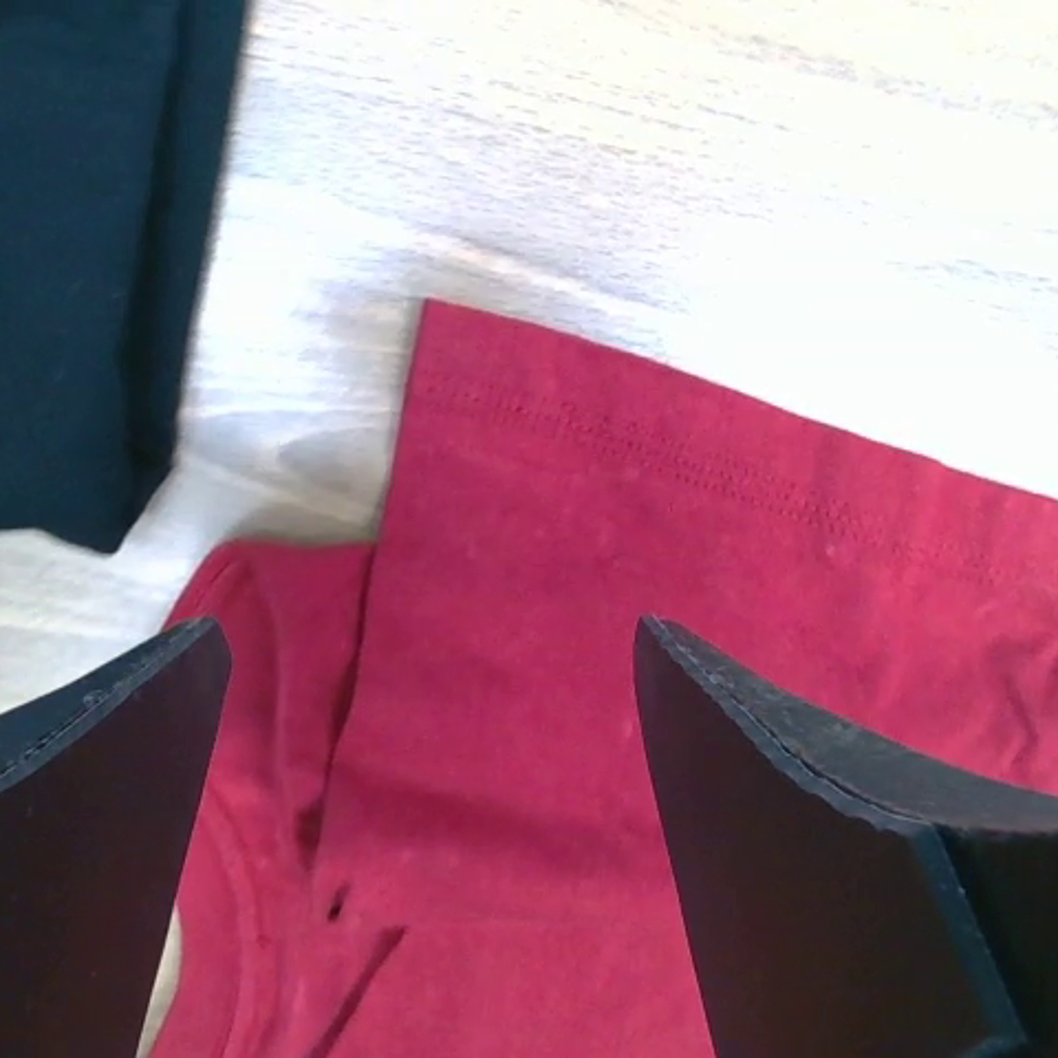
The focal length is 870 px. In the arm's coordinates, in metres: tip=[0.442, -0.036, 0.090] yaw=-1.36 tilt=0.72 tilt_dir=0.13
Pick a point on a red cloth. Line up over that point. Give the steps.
Red cloth: pixel (479, 904)
Going straight down, the gripper lands at: (419, 561)
Gap right in the picture: about 0.016 m
Gap up in the picture: about -0.097 m
Picture right, in the arm's axes = (cos(yaw), sin(yaw)) = (cos(-1.36), sin(-1.36)) = (0.209, -0.978)
Picture up, in the arm's axes = (-sin(yaw), cos(yaw)) = (0.978, 0.209)
Move = gap right * picture right + gap up * picture up = 0.016 * (0.209, -0.978) + (-0.097) * (0.978, 0.209) = (-0.092, -0.036) m
Target = tip + move = (0.442, -0.036) + (-0.092, -0.036) = (0.350, -0.072) m
Distance to move = sqrt((-0.092)^2 + (-0.036)^2) = 0.099 m
Already lined up (within 0.02 m)? 0.099 >= 0.02, so no
